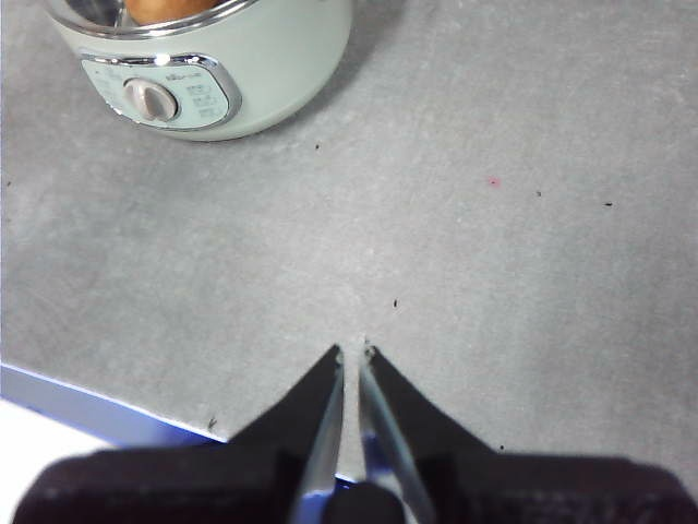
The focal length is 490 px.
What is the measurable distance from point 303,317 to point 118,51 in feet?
0.753

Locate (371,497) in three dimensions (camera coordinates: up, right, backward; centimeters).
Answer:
(-4.3, 0.2, -9.0)

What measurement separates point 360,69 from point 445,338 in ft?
0.891

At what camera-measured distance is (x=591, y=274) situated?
0.371 metres

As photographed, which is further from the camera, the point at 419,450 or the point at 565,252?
the point at 565,252

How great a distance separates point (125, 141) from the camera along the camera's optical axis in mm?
471

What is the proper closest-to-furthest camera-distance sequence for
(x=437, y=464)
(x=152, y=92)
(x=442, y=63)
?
(x=437, y=464) → (x=152, y=92) → (x=442, y=63)

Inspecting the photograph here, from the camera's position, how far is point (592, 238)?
0.382 metres

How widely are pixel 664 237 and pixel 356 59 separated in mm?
312

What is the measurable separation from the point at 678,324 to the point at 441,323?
0.166 metres

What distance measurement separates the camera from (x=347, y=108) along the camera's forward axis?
45.8 centimetres

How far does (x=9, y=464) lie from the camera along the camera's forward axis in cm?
36.7

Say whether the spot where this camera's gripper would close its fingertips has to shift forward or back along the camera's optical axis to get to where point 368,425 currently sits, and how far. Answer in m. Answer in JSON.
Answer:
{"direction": "back", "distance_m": 0.025}

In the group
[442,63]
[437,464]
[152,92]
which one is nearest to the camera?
[437,464]

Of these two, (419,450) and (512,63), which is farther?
(512,63)

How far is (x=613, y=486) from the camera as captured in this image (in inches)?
2.13

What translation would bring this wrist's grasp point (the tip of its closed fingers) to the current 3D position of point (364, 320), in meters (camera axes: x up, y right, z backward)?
(-0.021, 0.006, -0.246)

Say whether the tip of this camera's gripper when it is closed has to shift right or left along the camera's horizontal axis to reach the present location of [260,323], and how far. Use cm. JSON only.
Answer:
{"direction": "left", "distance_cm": 7.7}

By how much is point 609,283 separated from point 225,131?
0.328m

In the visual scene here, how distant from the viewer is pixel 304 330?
0.383 metres

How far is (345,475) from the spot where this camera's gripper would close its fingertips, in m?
0.236

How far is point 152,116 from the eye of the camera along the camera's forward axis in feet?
1.227

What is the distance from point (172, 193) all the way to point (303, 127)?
0.436ft

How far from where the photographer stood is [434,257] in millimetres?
393

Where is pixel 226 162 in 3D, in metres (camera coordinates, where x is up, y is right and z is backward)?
(0.090, -0.120, -0.451)

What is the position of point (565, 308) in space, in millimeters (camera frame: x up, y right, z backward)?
(-35, 153, -364)

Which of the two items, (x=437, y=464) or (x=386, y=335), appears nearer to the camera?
(x=437, y=464)
